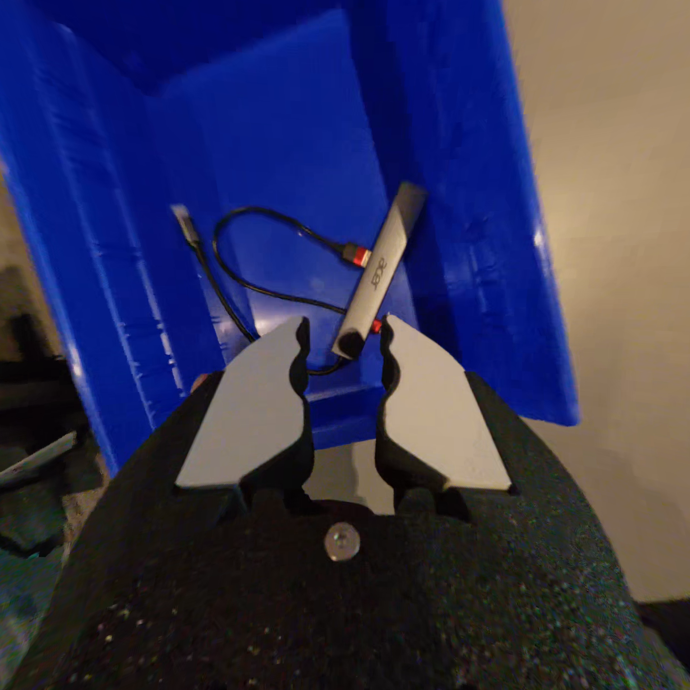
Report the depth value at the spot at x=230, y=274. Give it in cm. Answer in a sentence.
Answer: Relative to the camera, the spot at x=230, y=274 sits at a depth of 22.2 cm.
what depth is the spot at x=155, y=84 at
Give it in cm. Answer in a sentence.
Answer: Along the camera's viewing axis, the spot at x=155, y=84 is 21.5 cm out.
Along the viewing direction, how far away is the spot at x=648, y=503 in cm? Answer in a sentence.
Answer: The spot at x=648, y=503 lies at roughly 21.3 cm from the camera.
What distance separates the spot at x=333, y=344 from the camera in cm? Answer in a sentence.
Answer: The range from the camera to the spot at x=333, y=344 is 22.7 cm.
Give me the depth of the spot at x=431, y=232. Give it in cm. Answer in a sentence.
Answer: From the lens, the spot at x=431, y=232 is about 20.0 cm away.
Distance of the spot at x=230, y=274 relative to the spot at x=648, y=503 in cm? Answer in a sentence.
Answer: The distance of the spot at x=648, y=503 from the spot at x=230, y=274 is about 35.5 cm.
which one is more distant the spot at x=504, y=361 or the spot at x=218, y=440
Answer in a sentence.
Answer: Of the pair the spot at x=504, y=361 and the spot at x=218, y=440, the one farther out is the spot at x=504, y=361.
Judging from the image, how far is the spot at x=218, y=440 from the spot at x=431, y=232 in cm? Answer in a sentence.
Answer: As the crow flies, the spot at x=218, y=440 to the spot at x=431, y=232 is 18.7 cm.
